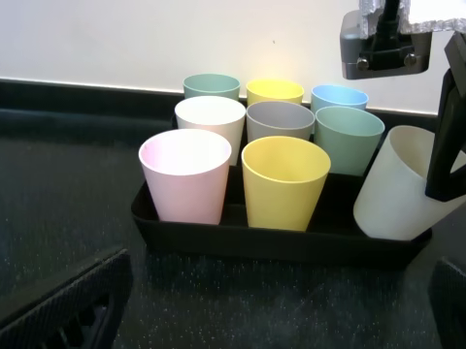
I'd like to know the width of the pink cup. Reply in plain English.
That'd be about 0.068 m.
Say which is nearer to the lens: the dark countertop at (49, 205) or the black tray. Reply in plain English.
It's the black tray.
Length of the straight line joining the black tray at (281, 245) and the dark countertop? Reply in plain English.
About 0.243 m apart.
How far away from the viewer does the pink cup sit? Reply in plain English.
Somewhere near 0.239 m.
